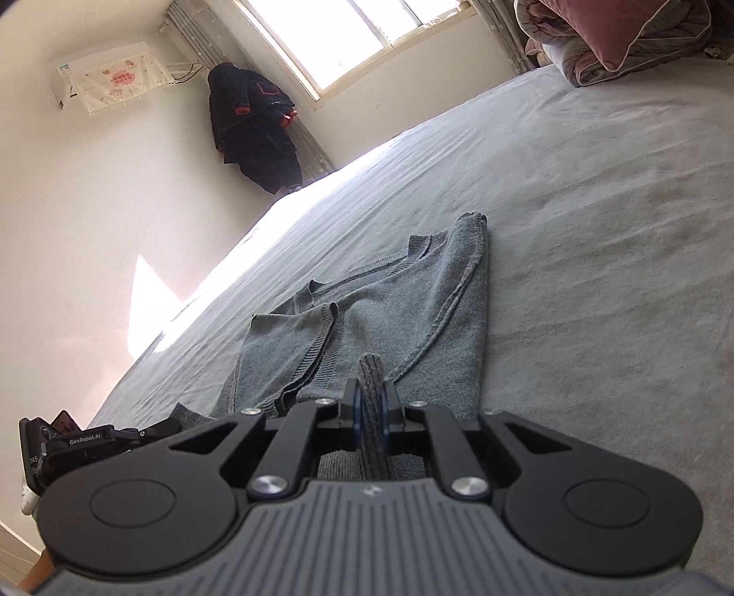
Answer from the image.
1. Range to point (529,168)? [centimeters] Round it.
Somewhere near 36 centimeters.
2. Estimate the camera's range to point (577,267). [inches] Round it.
It's roughly 8 inches from the lens.
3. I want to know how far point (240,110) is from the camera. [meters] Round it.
1.98 meters, roughly.
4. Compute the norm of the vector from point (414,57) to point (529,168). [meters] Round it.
They're about 2.10 meters apart.
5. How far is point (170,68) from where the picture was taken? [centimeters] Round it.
It's 183 centimeters away.
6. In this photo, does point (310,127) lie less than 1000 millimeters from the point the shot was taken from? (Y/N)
N
